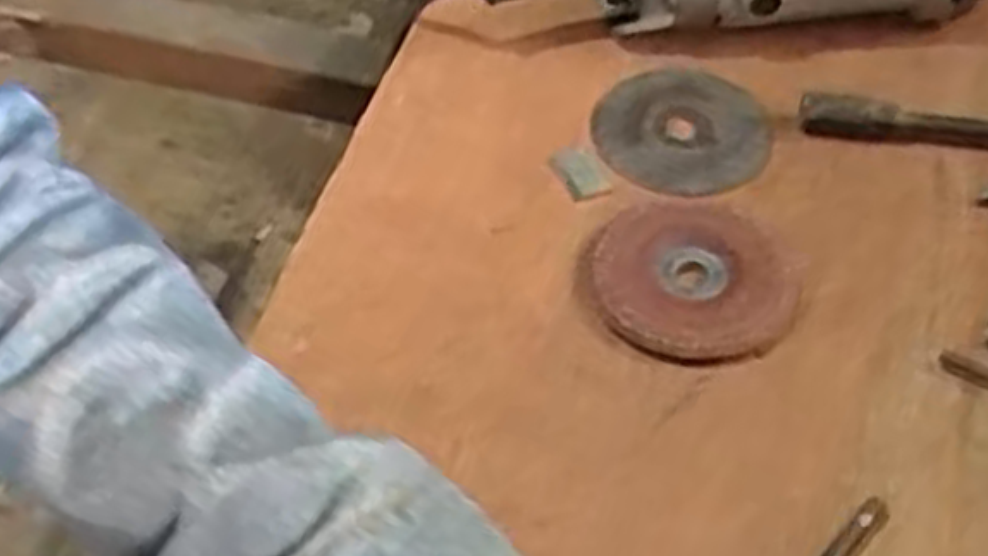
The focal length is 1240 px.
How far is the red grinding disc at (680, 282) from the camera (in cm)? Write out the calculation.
Edge pixels: (586, 280), (800, 280)
Real span ≈ 9.2 cm
Span in pixels = 800 - 586 = 214 px
Distance = focal length × real span / span in pixels = 1240 × 9.2 / 214 = 53.3 cm
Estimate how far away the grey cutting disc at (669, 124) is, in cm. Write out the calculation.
Edge pixels: (590, 132), (773, 132)
Real span ≈ 8.9 cm
Span in pixels = 773 - 590 = 183 px
Distance = focal length × real span / span in pixels = 1240 × 8.9 / 183 = 60.3 cm
